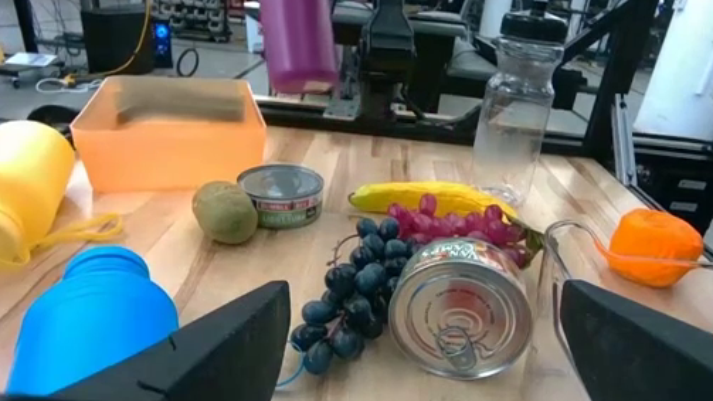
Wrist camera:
Determine whether the spot at [516, 240] is located at a distance greater than 180 mm from the camera. Answer yes or no. yes
How much distance lies between the spot at [597, 350] and the spot at [271, 366], point to point in millimeters? Tell me briefly. Close to 66 mm.
Measure how much further back the spot at [43, 94] is relative to the spot at [597, 350]. Give it in millimeters. Answer in a sentence. The gap is 3641 mm.
How far is the spot at [43, 94] away from the spot at [353, 376] in millimeters? Answer in a sentence. My estimate is 4315 mm.
Would you say the spot at [353, 376] is behind the spot at [128, 200], depth-wise, from the camera's view? Answer yes or no. no
